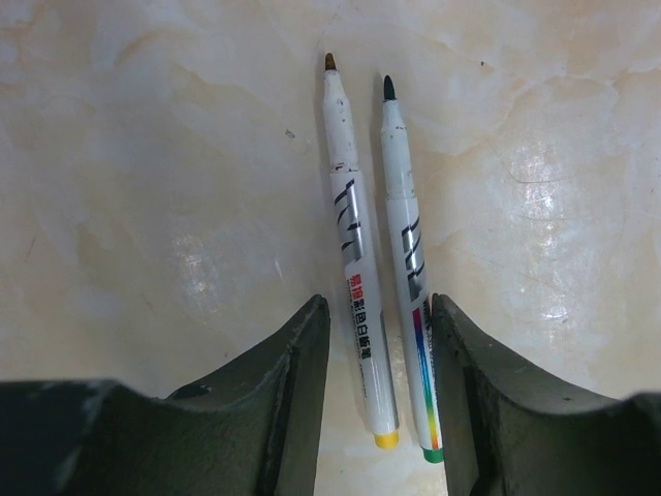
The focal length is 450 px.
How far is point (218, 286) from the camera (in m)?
0.147
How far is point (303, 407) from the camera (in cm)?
9.4
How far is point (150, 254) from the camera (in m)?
0.142
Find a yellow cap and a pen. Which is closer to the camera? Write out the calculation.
Yellow cap: at (386, 439), depth ≈ 15.8 cm
Pen: at (346, 180), depth ≈ 13.6 cm
Compare the depths: 13.6 < 15.8
Closer to the camera: pen
